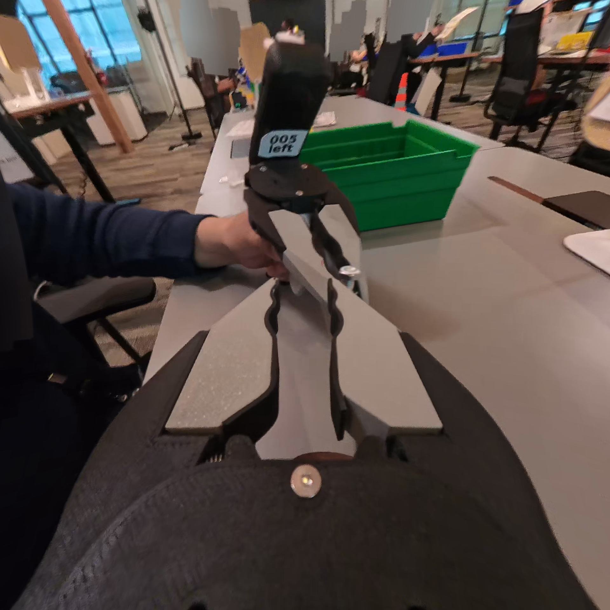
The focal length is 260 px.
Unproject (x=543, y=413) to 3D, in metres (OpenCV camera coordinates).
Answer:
(0.179, 0.082, 0.193)

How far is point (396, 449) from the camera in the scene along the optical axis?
63mm

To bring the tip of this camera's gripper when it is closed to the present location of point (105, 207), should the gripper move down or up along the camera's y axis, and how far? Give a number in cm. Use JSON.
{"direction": "up", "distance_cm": 12.2}

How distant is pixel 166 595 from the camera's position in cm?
3.7

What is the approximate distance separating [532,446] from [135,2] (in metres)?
7.43

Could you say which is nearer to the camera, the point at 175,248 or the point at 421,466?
the point at 421,466

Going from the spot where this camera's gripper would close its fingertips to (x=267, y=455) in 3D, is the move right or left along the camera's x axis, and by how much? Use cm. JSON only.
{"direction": "left", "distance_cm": 2.8}

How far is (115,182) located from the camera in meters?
3.26

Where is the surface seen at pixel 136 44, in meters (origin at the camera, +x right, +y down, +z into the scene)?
(-3.129, -4.833, 4.751)

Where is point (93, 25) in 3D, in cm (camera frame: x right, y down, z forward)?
(-369.2, -487.4, 446.9)

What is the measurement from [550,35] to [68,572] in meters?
3.75

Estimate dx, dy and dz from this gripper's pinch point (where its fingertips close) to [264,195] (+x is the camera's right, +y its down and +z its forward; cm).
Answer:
(-3.3, -7.5, 5.7)

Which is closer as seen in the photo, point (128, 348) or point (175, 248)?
point (175, 248)

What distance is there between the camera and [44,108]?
5.162ft

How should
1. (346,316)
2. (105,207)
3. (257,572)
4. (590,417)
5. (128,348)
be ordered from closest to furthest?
(257,572) → (346,316) → (590,417) → (105,207) → (128,348)

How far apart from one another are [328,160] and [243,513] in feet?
1.82

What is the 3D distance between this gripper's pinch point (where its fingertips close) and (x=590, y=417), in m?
0.23

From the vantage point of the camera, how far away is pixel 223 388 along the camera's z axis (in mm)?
73

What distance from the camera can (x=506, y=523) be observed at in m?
0.05

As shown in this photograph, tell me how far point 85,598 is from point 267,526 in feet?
0.09

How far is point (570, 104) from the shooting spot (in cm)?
199.2

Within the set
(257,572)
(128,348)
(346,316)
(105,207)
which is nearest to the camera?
(257,572)

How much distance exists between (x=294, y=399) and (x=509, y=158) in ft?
2.33

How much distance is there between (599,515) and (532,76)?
2924 mm

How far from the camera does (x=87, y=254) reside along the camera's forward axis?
0.35 meters

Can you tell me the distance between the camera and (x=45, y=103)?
1642 millimetres

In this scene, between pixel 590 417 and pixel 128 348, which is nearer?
pixel 590 417
